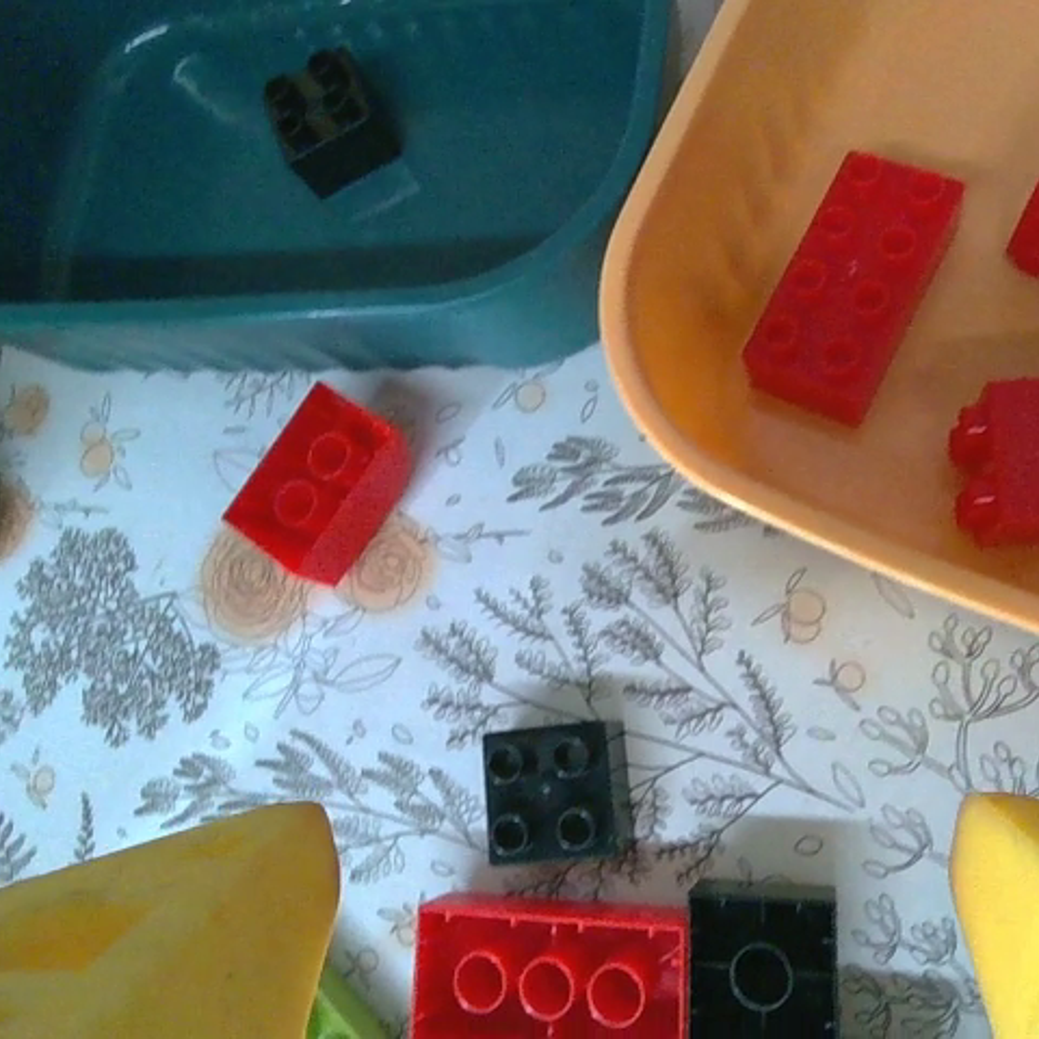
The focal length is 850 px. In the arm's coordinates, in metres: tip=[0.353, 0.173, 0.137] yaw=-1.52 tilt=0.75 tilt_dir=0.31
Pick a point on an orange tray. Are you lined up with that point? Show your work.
Orange tray: at (966, 91)
Going straight down, the gripper lands at: (758, 798)
Offset right in the picture ~ 0.071 m
Offset up in the picture ~ 0.186 m
Picture right, in the arm's axes = (cos(yaw), sin(yaw)) = (cos(-1.52), sin(-1.52)) = (0.051, -0.999)
Picture up, in the arm's axes = (-sin(yaw), cos(yaw)) = (0.999, 0.051)
Move = offset right * picture right + offset up * picture up = 0.071 * (0.051, -0.999) + 0.186 * (0.999, 0.051) = (0.189, -0.061) m
Target = tip + move = (0.353, 0.173) + (0.189, -0.061) = (0.542, 0.112) m
Length of the move = sqrt(0.189**2 + (-0.061)**2) = 0.199 m
Lined up (within 0.02 m)? 0.199 >= 0.02, so no
